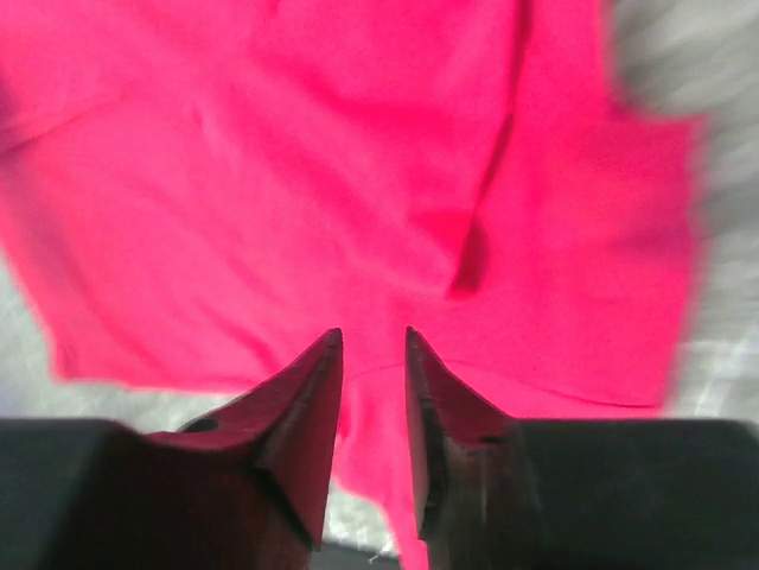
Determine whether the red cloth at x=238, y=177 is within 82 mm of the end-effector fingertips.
No
